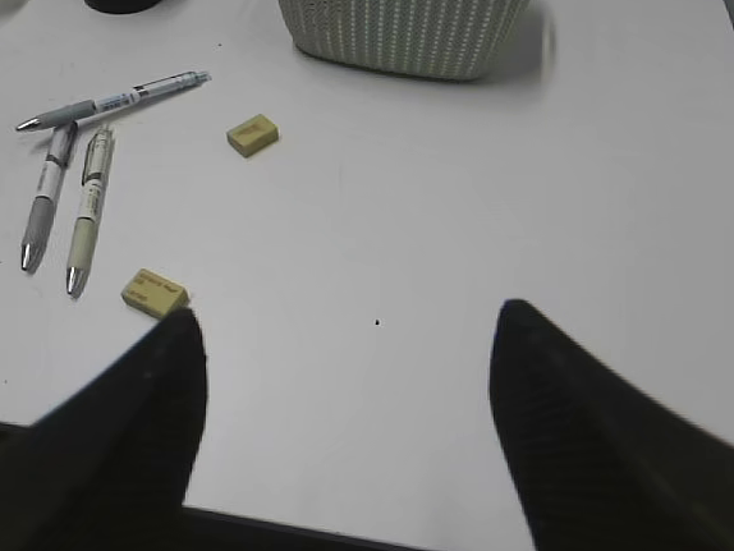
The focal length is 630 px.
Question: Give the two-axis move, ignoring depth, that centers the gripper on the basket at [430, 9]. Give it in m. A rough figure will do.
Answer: 0.06 metres to the right, 0.03 metres up.

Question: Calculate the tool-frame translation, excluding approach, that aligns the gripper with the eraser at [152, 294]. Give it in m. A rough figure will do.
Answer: 0.11 metres to the left, 0.12 metres down.

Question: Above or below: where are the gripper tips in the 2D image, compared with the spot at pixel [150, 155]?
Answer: Below.

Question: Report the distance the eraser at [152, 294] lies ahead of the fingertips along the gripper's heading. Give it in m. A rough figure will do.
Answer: 0.22 metres.

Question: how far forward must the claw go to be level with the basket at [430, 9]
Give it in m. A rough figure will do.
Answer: 0.37 metres.

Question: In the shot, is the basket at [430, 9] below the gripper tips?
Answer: No.

